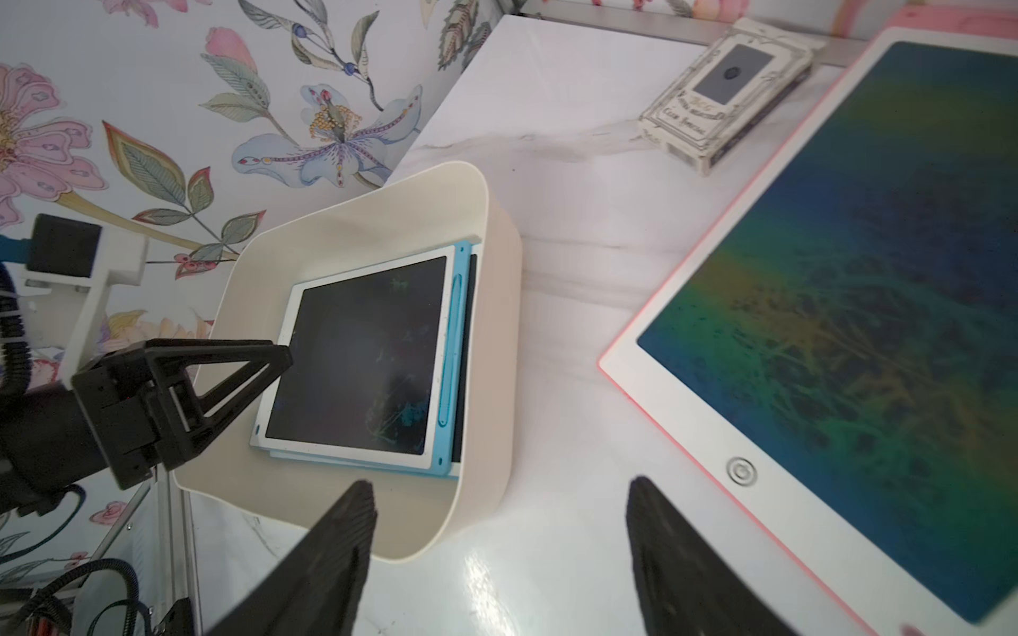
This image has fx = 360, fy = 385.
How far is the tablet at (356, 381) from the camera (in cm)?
34.3
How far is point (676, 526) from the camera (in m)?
0.08
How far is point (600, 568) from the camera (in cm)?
21.0
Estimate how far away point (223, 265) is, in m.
0.45
